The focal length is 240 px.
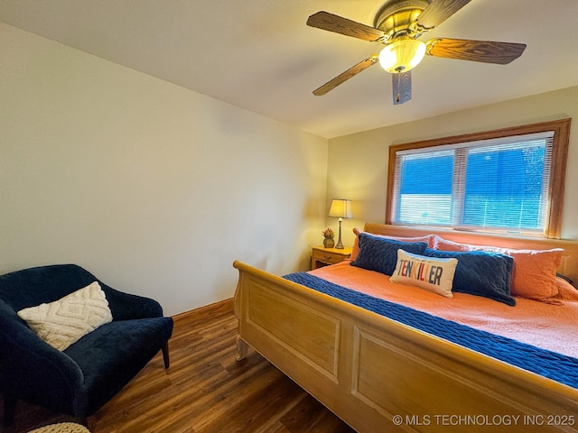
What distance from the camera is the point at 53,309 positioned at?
4.68ft

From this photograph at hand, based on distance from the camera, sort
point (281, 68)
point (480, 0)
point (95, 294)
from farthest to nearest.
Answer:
point (281, 68)
point (95, 294)
point (480, 0)

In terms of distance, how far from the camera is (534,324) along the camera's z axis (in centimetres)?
141

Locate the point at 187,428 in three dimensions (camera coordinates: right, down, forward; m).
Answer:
(-0.59, 1.23, 1.38)

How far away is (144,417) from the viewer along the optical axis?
1432 mm

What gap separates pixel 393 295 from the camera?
179 centimetres

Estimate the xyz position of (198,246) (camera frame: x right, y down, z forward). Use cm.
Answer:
(-99, 33, 259)

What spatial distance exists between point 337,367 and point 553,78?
2.89 metres

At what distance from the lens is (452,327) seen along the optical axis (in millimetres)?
1321

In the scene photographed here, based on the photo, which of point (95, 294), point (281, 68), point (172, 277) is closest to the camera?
point (95, 294)

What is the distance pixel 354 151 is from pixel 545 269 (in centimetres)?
251

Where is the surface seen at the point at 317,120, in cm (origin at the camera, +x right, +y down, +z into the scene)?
(38, -128, 316)

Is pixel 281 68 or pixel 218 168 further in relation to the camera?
pixel 218 168

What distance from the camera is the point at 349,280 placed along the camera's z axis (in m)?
2.08

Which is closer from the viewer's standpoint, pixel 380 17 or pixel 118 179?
pixel 380 17

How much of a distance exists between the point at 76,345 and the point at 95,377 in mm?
345

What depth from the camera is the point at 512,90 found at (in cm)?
222

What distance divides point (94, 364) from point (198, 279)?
1338 millimetres

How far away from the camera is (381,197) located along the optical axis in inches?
132

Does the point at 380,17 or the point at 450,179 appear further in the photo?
the point at 450,179

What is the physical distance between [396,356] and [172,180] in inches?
90.7

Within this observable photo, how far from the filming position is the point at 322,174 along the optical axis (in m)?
3.97

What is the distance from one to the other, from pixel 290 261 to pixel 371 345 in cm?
251
